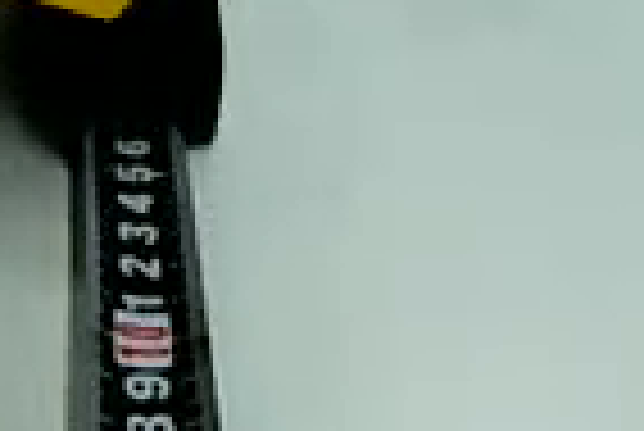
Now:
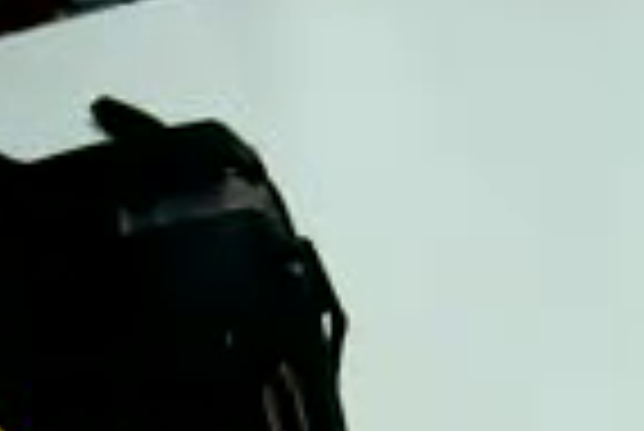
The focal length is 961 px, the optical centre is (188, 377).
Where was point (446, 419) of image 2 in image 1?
out of view
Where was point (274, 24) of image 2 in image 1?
out of view
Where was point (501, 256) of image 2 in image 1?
out of view
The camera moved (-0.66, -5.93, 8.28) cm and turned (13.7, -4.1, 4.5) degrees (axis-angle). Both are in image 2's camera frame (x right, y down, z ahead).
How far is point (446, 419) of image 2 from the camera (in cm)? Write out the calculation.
Match in image 1: out of view, so can't triangulate
Estimated depth ≈ 19.5 cm
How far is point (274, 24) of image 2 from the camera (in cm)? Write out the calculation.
Match in image 1: out of view, so can't triangulate
Estimated depth ≈ 38.4 cm
